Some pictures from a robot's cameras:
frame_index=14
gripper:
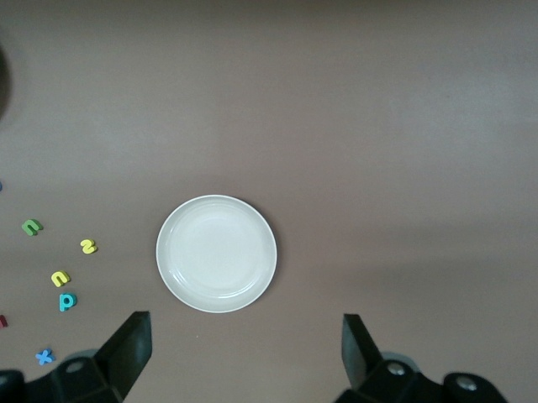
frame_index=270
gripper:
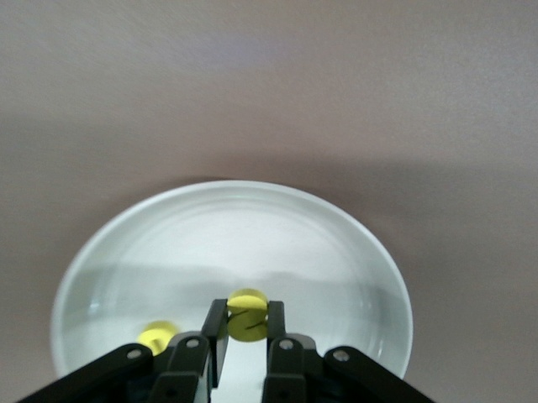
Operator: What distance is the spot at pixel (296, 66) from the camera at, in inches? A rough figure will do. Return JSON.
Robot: {"answer_in": 7}
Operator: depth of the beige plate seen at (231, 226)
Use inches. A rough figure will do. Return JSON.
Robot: {"answer_in": 7}
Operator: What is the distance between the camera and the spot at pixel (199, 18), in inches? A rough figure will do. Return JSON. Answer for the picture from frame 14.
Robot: {"answer_in": 20}
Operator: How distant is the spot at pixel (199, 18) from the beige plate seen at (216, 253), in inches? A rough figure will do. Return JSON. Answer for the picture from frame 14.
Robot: {"answer_in": 15}
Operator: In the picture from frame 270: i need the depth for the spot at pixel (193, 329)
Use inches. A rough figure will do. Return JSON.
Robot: {"answer_in": 8}
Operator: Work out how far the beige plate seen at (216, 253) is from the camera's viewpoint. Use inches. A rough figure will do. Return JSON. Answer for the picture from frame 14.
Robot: {"answer_in": 22}
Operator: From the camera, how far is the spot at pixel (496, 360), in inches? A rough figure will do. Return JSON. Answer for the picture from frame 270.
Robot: {"answer_in": 9}
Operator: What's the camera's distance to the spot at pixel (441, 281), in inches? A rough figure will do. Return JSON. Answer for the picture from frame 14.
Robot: {"answer_in": 22}
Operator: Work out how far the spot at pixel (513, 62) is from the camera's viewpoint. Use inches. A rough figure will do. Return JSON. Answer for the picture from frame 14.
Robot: {"answer_in": 20}
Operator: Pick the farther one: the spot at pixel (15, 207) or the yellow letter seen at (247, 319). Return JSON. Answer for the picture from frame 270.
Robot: {"answer": "spot at pixel (15, 207)"}
